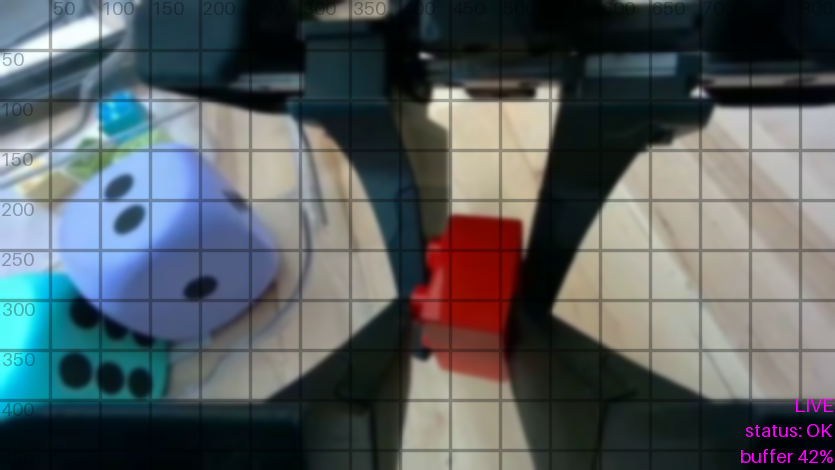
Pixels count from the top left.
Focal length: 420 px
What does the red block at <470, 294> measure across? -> Best guess: 2.3 cm.
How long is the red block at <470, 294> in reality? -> I'd say 4.2 cm.
